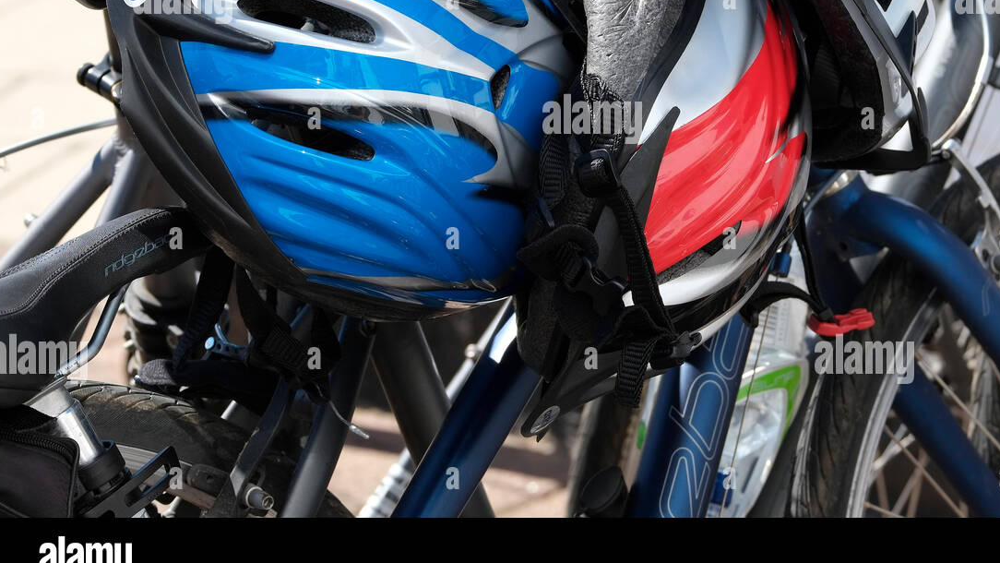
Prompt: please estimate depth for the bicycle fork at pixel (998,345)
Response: 1002 millimeters

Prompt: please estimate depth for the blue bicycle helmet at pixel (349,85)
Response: 736 millimeters

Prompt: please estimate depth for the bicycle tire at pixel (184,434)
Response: 873 millimeters

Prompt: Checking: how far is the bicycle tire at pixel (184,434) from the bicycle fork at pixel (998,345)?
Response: 474 millimeters

